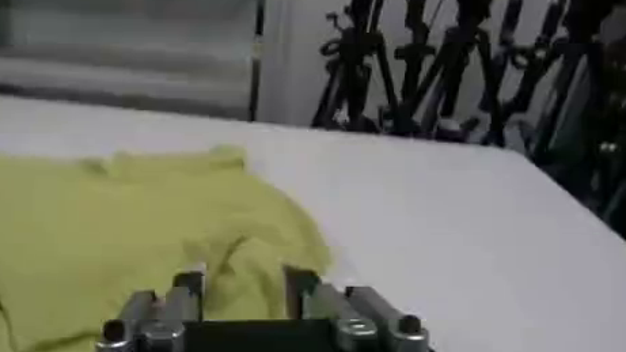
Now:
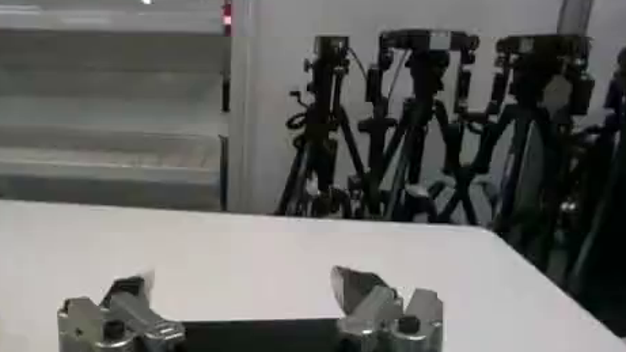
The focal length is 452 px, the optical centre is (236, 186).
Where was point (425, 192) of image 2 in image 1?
[458, 127]
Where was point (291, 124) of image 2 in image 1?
[324, 51]
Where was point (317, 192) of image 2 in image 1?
[346, 119]
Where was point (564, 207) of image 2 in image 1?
[603, 147]
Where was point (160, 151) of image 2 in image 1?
[192, 72]
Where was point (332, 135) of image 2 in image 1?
[366, 60]
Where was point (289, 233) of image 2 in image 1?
[314, 144]
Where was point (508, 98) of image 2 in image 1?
[560, 31]
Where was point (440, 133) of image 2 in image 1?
[481, 66]
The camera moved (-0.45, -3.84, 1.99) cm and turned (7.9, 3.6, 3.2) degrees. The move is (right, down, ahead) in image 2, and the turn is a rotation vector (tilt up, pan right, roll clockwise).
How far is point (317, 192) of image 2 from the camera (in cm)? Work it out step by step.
Same point in image 1: (346, 119)
Lens distortion: small
Corrected for the turn = (346, 119) rotated by (-7.9, -3.6, -3.2) degrees = (313, 177)
Disparity in y = 177 − 192 = -15 px
Pixels from centre = 177 − 186 = -9 px
Depth = (focal length × move down − pixels from centre × move ahead) ÷ disparity = (452 × (-3.84) − (-9) × 1.99) ÷ (-15) = (-1735.68 − (-17.91)) ÷ (-15) = -1717.77 ÷ (-15) = 114.5 cm
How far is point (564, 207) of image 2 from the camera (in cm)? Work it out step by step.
Same point in image 1: (603, 147)
Lens distortion: too large to triangulate
Depth ≈ 105.1 cm
